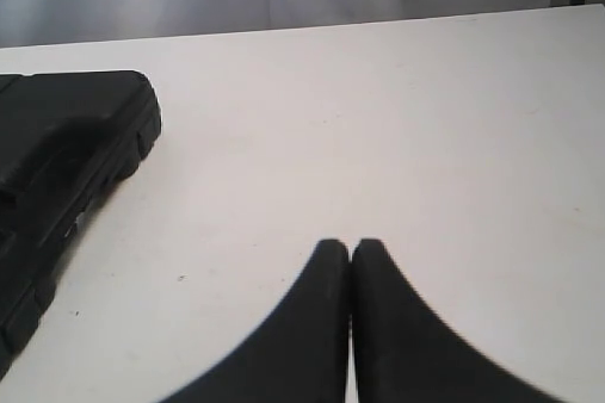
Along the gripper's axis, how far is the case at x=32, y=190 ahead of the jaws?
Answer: 0.249 m.
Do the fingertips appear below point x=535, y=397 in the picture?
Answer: No.
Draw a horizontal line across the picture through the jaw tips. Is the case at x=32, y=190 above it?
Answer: Yes.
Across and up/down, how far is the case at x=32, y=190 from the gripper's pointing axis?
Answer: Left: 0.196 m, down: 0.081 m.
